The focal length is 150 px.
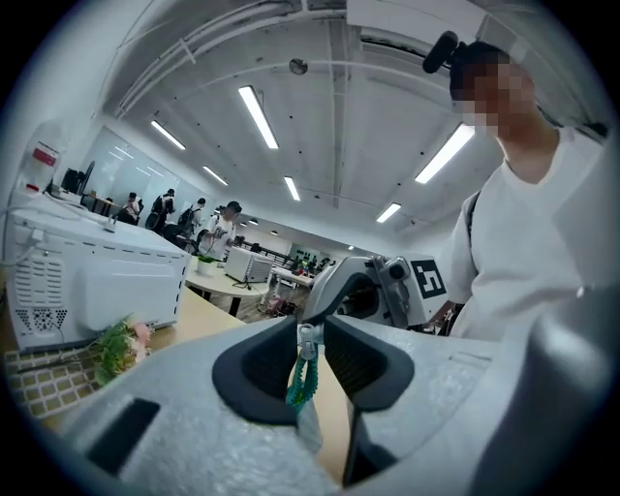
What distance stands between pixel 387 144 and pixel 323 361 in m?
3.22

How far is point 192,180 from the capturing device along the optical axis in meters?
4.25

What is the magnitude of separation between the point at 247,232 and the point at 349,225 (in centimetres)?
391.1

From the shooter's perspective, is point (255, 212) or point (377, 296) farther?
point (255, 212)

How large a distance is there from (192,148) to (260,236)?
168.69 inches

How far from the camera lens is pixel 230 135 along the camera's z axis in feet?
10.68

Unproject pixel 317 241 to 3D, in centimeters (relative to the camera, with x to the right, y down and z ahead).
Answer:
(26.2, -7.9, 555.1)

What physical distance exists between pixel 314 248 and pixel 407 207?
3.46 meters

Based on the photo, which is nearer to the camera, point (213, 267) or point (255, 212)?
point (213, 267)

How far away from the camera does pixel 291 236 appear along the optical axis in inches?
217.20

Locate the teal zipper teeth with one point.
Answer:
(301, 383)

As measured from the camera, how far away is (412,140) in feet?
6.31

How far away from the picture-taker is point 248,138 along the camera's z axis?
10.736ft

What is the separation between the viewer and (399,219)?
4.58 meters

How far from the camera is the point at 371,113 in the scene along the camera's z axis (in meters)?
1.77

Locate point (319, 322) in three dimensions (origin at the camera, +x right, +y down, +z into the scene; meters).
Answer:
(0.007, 0.065, 0.112)

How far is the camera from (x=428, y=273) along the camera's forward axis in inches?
6.40

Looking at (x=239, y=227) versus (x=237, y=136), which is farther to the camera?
(x=239, y=227)
